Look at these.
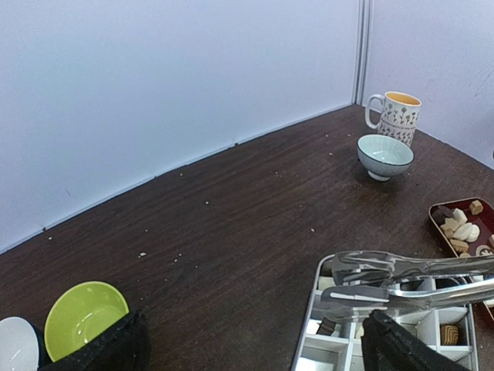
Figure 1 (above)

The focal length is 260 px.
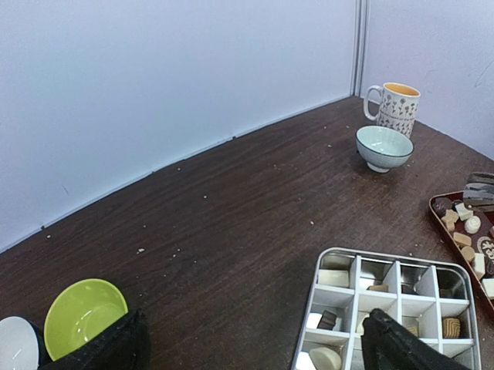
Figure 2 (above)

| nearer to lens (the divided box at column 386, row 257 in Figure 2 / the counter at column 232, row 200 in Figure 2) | divided box |
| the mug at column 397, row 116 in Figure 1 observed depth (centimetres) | 48.3 |
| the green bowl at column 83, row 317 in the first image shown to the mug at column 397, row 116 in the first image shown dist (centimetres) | 65.2 |
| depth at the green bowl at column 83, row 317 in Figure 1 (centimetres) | 24.7 |
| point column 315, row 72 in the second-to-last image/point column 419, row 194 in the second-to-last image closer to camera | point column 419, row 194 in the second-to-last image |
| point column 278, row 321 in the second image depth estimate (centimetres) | 26.0 |
